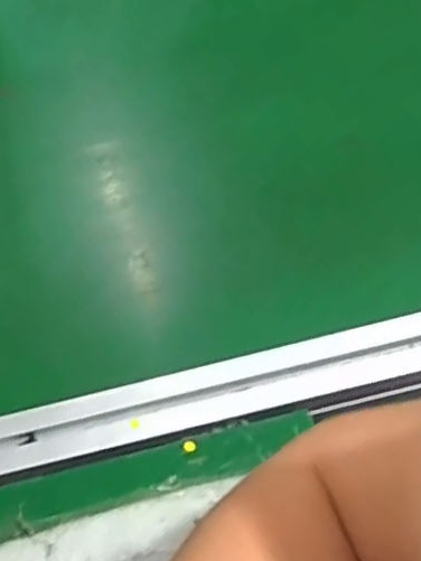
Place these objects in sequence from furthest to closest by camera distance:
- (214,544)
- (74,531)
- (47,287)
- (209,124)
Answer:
(209,124), (47,287), (74,531), (214,544)

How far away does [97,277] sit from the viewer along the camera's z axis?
2.078ft

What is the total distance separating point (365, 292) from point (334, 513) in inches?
14.61

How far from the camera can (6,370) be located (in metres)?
0.577

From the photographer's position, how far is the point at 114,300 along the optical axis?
630 millimetres

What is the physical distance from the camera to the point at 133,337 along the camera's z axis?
623 millimetres

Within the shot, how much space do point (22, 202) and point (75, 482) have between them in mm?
296

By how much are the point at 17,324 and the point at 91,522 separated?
0.245 meters

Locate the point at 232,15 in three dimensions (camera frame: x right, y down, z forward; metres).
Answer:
(0.026, -0.316, 0.800)

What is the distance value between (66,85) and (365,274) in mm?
342

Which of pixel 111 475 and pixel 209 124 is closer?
pixel 111 475

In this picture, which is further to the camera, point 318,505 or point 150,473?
point 150,473

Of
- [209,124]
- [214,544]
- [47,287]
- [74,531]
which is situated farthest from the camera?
[209,124]

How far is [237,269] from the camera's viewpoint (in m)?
0.638

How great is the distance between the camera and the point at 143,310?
63.0 cm

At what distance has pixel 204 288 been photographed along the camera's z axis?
0.638m

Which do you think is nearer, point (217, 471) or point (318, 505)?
point (318, 505)

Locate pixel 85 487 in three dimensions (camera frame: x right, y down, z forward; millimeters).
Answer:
(-75, 124, 409)

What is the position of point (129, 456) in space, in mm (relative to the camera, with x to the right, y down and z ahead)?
(-50, 108, 421)

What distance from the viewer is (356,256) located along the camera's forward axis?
63.0 centimetres

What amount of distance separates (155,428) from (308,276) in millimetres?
254

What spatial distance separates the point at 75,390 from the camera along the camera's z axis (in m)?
0.598

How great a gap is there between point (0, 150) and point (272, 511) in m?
0.468
